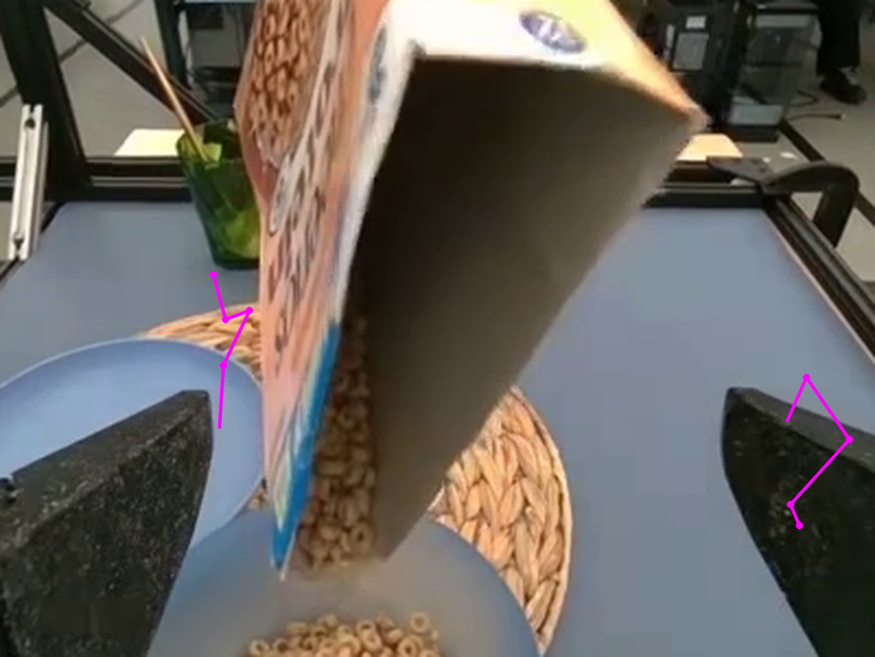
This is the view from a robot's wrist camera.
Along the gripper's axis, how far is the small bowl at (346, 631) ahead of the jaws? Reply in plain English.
Only counting the approach direction, the small bowl at (346, 631) is forward of the fingertip plane by 6.3 in.
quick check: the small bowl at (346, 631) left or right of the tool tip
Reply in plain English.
In this image, the small bowl at (346, 631) sits on the gripper's left.
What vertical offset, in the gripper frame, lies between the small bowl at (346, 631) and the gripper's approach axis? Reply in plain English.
Looking through the wrist camera, the vertical separation between the gripper's forward line and the small bowl at (346, 631) is 8.2 in down.
